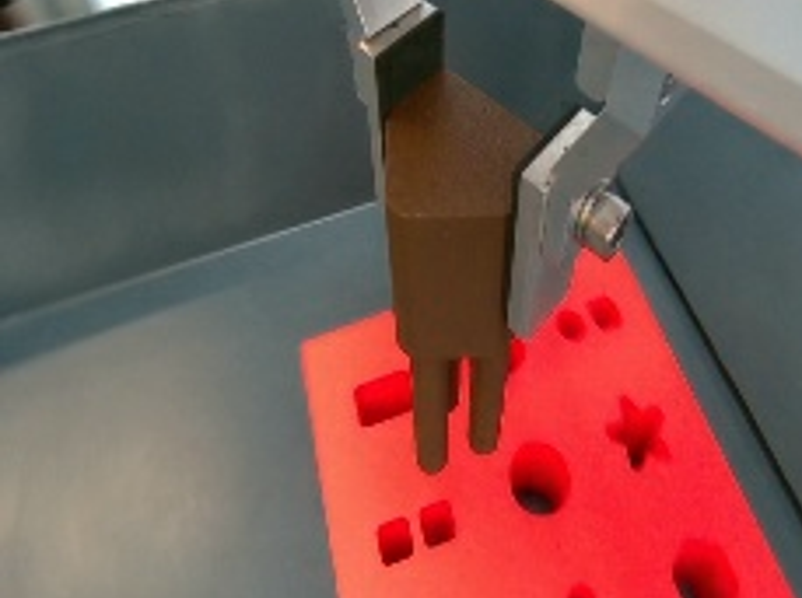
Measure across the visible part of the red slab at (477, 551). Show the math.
Actual span ≈ 22.9 cm
Endpoints: (339, 589), (735, 482)
Apparent span = sqrt((735 - 339)^2 + (589 - 482)^2) = 410 px
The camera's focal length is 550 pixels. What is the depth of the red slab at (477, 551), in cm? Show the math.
Distance from the camera = focal length * actual span / apparent span = 550 * 22.9 / 410 = 30.7 cm
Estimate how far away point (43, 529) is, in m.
0.363
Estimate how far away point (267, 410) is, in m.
0.399
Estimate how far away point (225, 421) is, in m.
0.396
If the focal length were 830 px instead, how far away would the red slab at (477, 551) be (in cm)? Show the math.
Distance from the camera = focal length * actual span / apparent span = 830 * 22.9 / 410 = 46.4 cm
